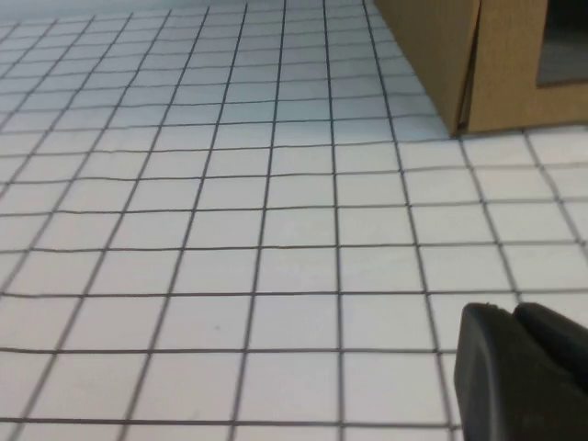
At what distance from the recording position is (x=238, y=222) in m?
0.361

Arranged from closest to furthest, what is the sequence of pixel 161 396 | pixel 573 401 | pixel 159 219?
1. pixel 573 401
2. pixel 161 396
3. pixel 159 219

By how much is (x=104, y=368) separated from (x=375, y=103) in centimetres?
31.5

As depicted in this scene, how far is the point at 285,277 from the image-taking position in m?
0.320

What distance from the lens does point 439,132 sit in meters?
0.434

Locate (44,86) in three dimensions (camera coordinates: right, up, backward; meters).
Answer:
(-0.234, 0.136, -0.540)

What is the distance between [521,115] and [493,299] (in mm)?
175

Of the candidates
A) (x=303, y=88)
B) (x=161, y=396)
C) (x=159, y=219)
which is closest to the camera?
(x=161, y=396)

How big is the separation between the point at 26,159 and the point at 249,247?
212 millimetres

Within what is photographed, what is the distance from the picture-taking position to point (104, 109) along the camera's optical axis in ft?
1.628

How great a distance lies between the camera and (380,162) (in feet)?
1.340

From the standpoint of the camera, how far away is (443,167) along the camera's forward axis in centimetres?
39.8

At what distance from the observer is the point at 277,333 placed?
28.9 cm

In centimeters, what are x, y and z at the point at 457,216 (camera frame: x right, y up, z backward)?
(10.8, 0.7, -35.7)

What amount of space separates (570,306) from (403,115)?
0.217 metres

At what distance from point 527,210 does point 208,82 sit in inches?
12.30

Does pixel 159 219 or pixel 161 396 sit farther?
pixel 159 219

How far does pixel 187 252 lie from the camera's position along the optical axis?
0.341m

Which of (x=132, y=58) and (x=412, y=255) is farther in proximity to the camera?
(x=132, y=58)

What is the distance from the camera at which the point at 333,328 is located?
0.290 m

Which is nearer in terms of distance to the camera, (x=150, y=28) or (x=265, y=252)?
(x=265, y=252)

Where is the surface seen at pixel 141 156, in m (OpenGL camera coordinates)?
(-0.114, 0.055, -0.431)

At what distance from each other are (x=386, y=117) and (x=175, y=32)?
11.96 inches
